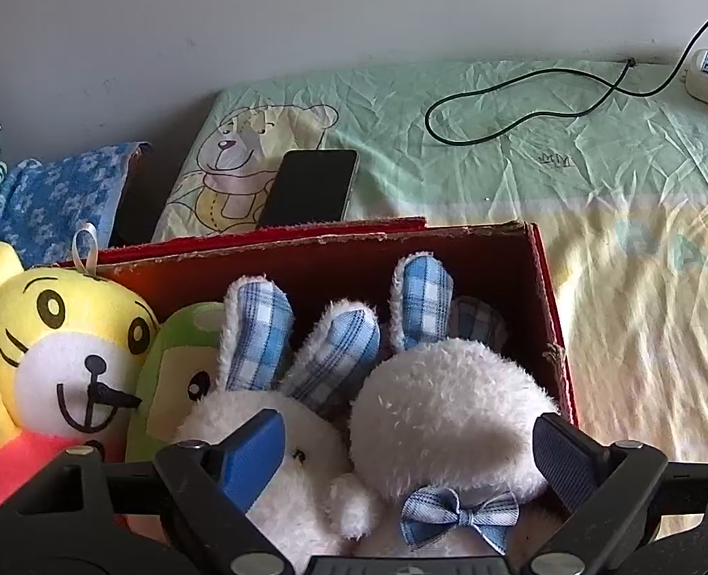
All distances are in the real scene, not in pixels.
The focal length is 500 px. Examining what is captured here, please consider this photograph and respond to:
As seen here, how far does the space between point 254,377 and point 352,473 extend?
0.191 ft

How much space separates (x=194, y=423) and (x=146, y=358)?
7.8 centimetres

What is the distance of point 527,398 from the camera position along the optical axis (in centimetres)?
16.2

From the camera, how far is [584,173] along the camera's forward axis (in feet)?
1.40

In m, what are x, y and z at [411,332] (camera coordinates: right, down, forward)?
(0.024, 0.019, 0.216)

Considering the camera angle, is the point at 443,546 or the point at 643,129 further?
the point at 643,129

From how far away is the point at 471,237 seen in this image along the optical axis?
23.6 cm

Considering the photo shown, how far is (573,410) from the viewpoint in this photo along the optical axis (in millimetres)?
175

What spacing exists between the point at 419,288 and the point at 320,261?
0.189 feet

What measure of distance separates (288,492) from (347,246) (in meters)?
0.12

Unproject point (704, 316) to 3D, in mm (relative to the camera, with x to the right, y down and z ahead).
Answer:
(260, 21, 318)

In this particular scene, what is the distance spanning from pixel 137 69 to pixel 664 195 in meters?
0.64

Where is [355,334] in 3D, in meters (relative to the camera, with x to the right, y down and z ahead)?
(0.000, 0.019, 0.209)

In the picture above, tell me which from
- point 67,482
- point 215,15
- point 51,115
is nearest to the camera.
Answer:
point 67,482

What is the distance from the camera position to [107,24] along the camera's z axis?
54.1cm

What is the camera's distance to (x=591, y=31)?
517 millimetres

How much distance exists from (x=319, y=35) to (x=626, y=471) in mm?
596

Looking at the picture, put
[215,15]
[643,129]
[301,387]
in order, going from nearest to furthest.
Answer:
[301,387]
[643,129]
[215,15]

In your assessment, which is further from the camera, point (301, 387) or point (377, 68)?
point (377, 68)

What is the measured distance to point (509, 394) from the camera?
16.0 centimetres

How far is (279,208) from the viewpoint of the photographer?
43.5 cm

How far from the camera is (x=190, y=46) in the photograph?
0.57 metres

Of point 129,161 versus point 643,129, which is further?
point 129,161
